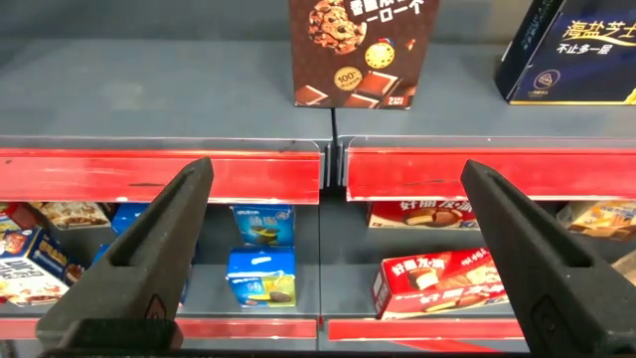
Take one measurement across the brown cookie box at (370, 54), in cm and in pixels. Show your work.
Actual size ≈ 9.0 cm
Edges: (292, 54), (424, 54)
Size in pixels = 424 - 292 = 132 px
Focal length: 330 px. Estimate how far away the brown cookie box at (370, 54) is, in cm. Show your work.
Distance from the camera = focal length · actual size / size in pixels = 330 · 9.0 / 132 = 22.5 cm
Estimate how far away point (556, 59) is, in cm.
22.5
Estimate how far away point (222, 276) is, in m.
0.58
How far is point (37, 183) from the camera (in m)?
0.24
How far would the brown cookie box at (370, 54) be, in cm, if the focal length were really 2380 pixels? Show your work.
Distance from the camera = focal length · actual size / size in pixels = 2380 · 9.0 / 132 = 162.3 cm
